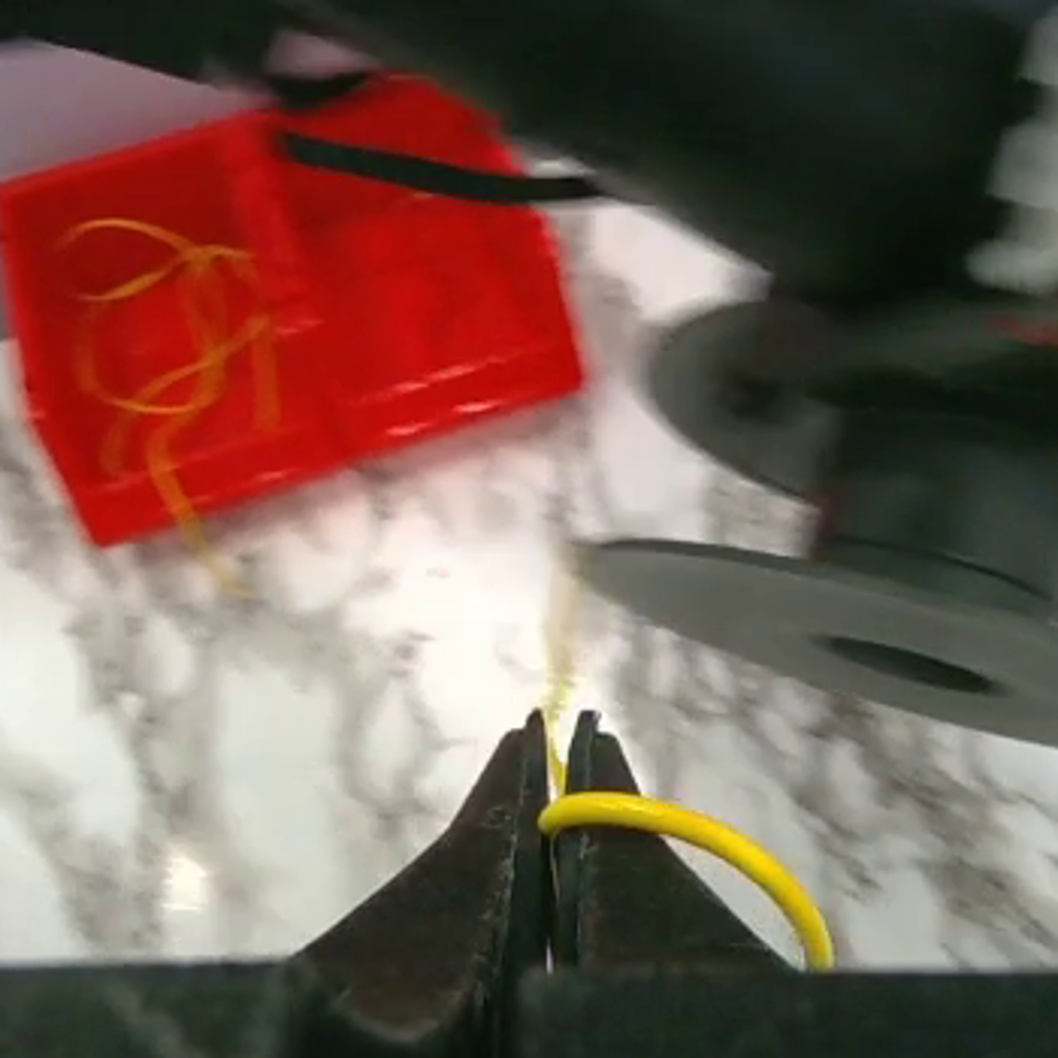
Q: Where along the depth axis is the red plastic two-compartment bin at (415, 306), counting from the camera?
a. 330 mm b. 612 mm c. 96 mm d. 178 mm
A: b
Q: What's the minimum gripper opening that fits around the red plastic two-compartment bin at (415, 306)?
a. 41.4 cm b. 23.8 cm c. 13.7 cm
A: b
